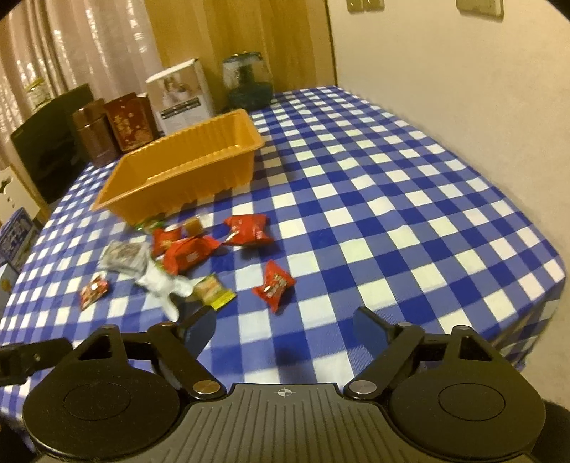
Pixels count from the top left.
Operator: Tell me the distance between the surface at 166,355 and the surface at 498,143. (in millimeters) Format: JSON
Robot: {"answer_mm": 424}
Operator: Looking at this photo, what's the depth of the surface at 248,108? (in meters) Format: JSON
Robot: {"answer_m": 0.641}
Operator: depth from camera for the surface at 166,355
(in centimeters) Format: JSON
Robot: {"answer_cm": 7.0}
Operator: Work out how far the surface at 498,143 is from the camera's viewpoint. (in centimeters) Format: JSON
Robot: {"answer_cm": 26.2}
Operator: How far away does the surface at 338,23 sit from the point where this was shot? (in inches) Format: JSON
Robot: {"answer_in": 21.6}
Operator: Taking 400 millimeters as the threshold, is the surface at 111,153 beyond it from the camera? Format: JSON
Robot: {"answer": true}
